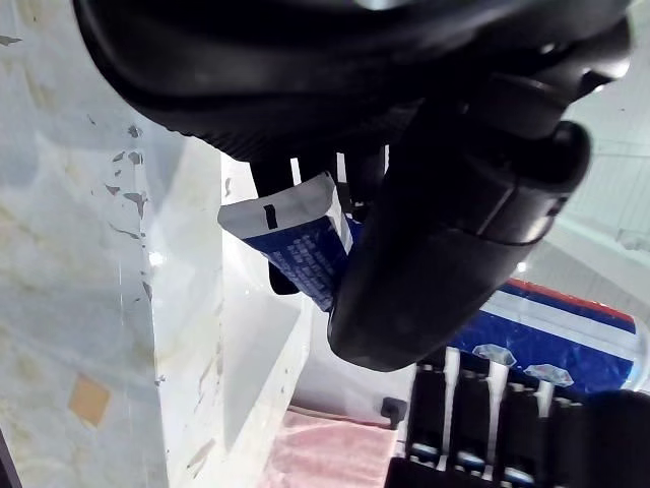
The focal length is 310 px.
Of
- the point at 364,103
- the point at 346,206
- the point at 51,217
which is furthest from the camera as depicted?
the point at 51,217

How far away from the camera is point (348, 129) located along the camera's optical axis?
0.201ft

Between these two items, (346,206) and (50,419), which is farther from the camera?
(50,419)

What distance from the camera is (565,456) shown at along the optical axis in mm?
124

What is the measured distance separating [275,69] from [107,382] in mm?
207

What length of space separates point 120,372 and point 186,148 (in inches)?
5.11

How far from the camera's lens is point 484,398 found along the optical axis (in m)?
0.145

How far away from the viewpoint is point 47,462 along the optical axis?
20.7 cm

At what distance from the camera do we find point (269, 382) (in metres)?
0.444

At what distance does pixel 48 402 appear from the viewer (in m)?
0.189

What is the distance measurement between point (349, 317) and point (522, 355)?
0.086 metres

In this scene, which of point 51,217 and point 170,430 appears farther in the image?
point 170,430

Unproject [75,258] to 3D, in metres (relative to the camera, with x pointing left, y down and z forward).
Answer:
(0.134, 0.000, 0.156)

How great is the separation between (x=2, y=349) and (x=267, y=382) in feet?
0.975

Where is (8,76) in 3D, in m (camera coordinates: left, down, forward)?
(0.152, -0.083, 0.136)

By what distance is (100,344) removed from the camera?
0.555ft

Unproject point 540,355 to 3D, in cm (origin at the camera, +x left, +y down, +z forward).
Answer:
(-7.8, 3.7, 11.8)

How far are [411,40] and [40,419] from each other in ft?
0.946

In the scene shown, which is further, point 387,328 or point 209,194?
point 209,194

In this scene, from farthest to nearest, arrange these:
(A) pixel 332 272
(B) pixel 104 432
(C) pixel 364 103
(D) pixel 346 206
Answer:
(B) pixel 104 432, (D) pixel 346 206, (A) pixel 332 272, (C) pixel 364 103

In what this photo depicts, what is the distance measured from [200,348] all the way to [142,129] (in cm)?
14.7

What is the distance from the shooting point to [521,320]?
0.387 ft

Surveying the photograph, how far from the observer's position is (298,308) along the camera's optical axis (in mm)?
579
